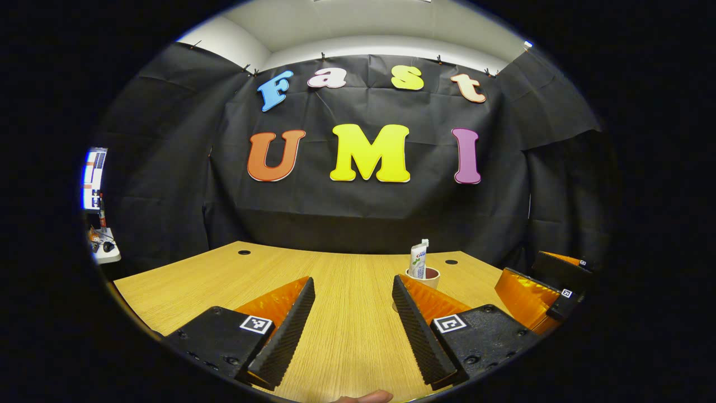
sensor-to-pixel 452,150 distance: 64.9 cm
pixel 432,199 camera range: 64.0 cm
pixel 427,207 camera distance: 64.1 cm
